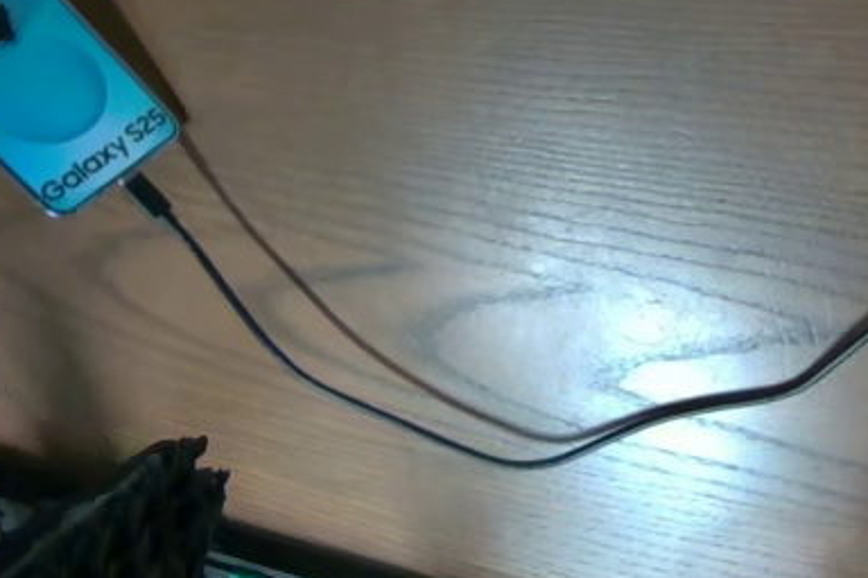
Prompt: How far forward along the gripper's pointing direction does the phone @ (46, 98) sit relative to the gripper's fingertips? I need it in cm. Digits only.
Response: 24.1

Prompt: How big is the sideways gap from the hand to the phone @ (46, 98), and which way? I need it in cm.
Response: left: 22.1

